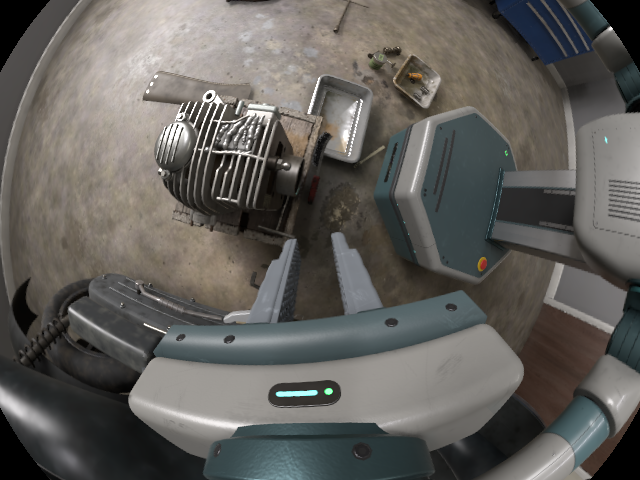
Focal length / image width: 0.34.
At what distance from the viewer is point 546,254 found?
13.66 inches

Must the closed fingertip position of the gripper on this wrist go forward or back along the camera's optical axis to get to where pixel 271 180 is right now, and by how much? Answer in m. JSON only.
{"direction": "forward", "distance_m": 0.101}

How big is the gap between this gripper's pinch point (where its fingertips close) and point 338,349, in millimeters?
150

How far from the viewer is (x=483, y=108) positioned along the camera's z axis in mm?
756

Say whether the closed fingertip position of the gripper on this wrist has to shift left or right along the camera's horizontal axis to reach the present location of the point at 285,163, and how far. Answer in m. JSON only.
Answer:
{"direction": "left", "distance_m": 0.038}

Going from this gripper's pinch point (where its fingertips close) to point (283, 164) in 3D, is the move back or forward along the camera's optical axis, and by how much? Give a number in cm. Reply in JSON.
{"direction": "forward", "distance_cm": 4.6}

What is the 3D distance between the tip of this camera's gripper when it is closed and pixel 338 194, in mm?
531

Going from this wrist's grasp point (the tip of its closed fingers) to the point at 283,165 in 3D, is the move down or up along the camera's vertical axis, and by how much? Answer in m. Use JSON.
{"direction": "up", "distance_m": 0.099}

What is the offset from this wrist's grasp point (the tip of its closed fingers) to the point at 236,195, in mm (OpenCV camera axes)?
(-105, -66, 59)

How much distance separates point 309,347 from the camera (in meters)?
0.064

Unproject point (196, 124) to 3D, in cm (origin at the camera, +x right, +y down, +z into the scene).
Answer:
(-17.4, -16.2, 24.2)

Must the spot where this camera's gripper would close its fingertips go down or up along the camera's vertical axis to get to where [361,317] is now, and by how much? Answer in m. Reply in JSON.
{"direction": "down", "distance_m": 0.020}

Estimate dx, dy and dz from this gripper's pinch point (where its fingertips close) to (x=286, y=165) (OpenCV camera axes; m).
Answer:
(-0.037, -0.098, 0.044)

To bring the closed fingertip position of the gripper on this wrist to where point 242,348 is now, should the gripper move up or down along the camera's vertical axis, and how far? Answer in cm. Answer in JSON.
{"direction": "down", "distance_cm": 3.0}

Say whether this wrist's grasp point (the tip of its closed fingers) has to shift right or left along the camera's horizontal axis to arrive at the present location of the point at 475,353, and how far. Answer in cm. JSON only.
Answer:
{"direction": "right", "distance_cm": 4.8}

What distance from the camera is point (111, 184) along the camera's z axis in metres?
0.547

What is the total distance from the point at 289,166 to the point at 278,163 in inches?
0.55

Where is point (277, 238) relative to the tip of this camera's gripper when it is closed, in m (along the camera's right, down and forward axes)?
(-0.082, -0.010, 0.224)
